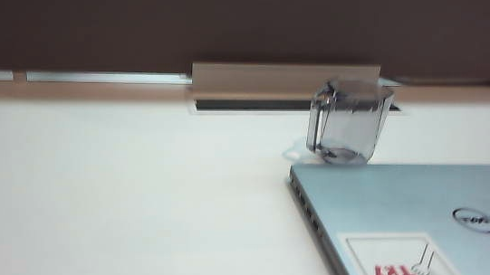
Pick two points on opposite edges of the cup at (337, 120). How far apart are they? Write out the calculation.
True size ≈ 9.1 cm
Edges: (309, 117), (383, 125)
Apparent size = √((383 - 309)² + (125 - 117)²) = 74 px
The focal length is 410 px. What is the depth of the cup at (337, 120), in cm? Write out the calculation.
Depth = focal length × true size / apparent size = 410 × 9.1 / 74 = 50.4 cm
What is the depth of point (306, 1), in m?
0.756
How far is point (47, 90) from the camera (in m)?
0.743
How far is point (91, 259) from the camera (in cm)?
37.2
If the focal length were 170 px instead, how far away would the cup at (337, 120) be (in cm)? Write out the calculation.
Depth = focal length × true size / apparent size = 170 × 9.1 / 74 = 20.9 cm
